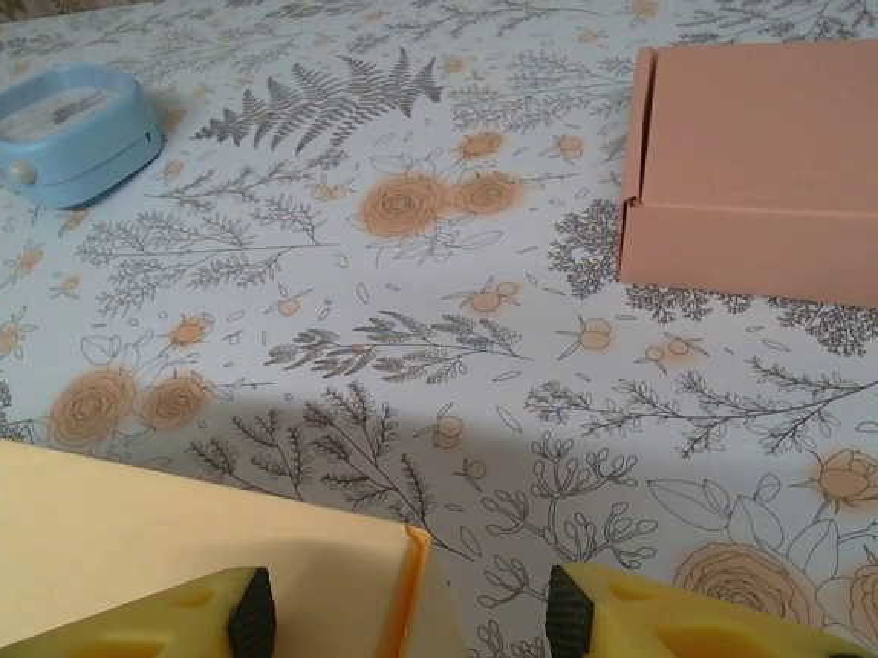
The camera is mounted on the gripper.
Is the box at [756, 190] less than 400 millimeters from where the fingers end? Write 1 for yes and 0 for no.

1

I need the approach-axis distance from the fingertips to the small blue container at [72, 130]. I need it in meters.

Roughly 0.272 meters.

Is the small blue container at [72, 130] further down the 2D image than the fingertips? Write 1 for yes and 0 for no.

0.

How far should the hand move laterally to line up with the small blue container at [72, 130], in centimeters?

17.7 centimeters left, approximately.

